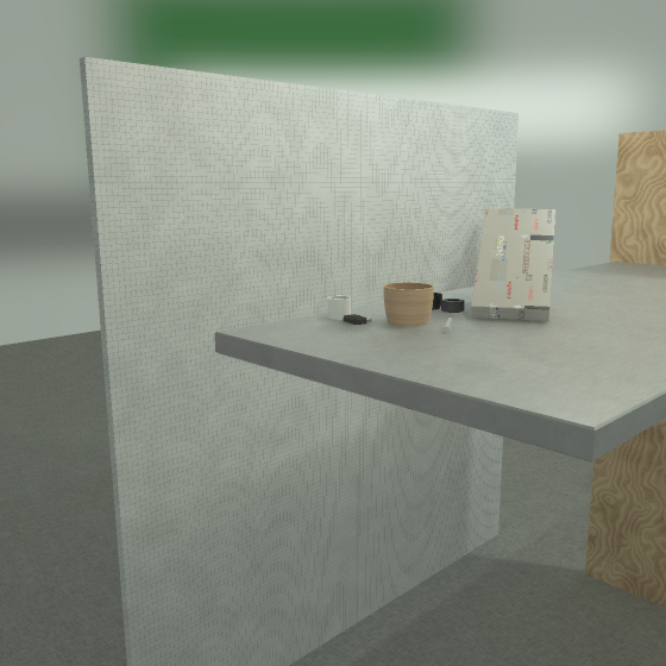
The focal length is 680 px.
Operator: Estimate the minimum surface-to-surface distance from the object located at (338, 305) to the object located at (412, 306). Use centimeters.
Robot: 5.3
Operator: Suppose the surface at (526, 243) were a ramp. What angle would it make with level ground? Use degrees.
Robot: 39
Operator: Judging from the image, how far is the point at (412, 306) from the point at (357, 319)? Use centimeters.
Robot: 7.9
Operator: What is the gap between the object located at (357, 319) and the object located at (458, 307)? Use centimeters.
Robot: 14.7
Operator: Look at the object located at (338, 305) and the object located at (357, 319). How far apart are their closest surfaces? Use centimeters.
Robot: 1.0
